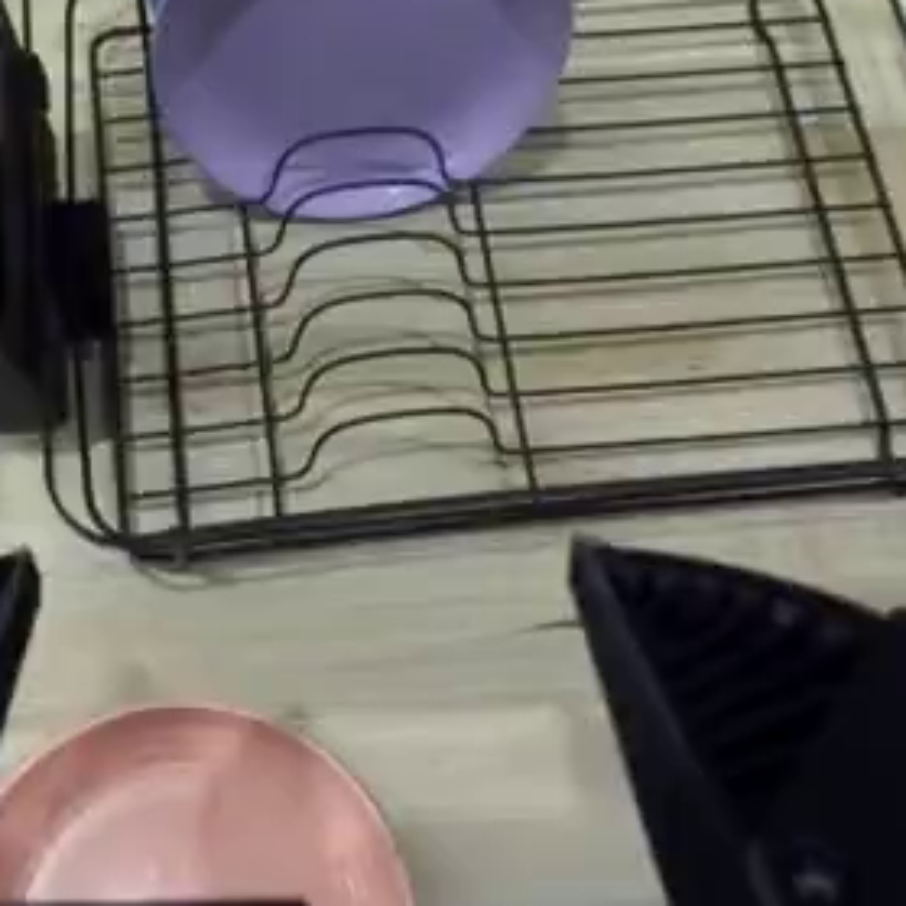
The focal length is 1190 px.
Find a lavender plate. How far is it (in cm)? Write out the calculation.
Pixel: (362, 8)
Endpoints: (154, 56), (566, 56)
Apparent span = 566 - 154 = 412 px
Actual span: about 17.4 cm
Distance = focal length * actual span / apparent span = 1190 * 17.4 / 412 = 50.3 cm
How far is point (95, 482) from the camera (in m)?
0.52
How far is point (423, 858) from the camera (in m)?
0.46
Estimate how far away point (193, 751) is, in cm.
46.8
